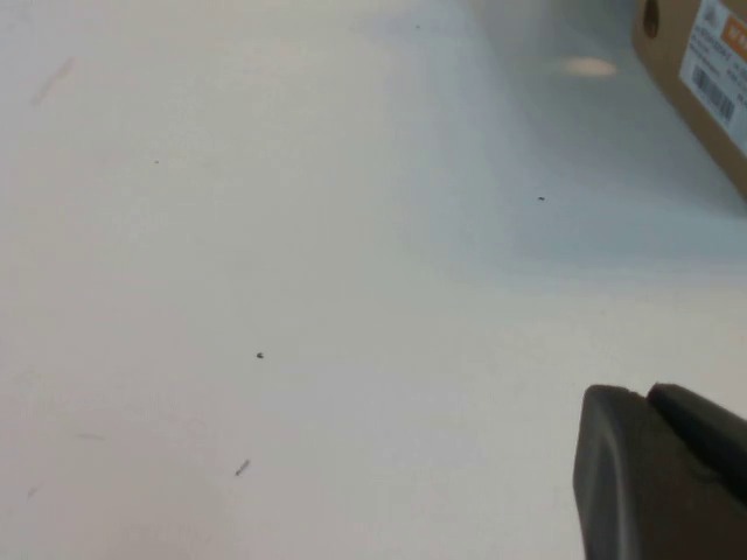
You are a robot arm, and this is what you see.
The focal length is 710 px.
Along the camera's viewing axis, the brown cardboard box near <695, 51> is 40 cm out.
